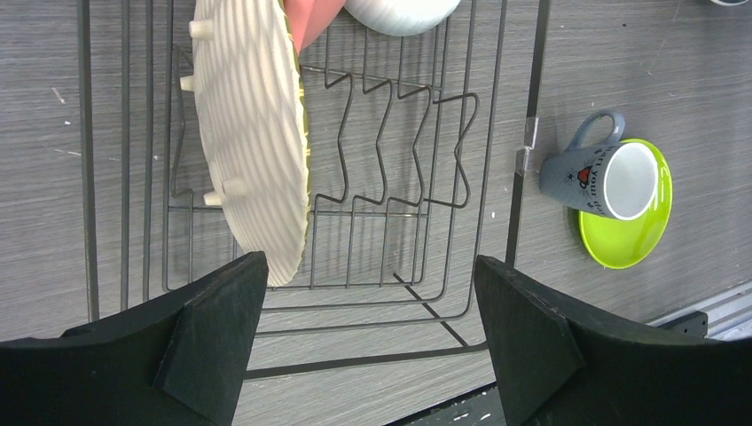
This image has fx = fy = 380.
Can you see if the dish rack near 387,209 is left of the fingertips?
No.

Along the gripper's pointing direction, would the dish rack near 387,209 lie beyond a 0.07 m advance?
Yes.

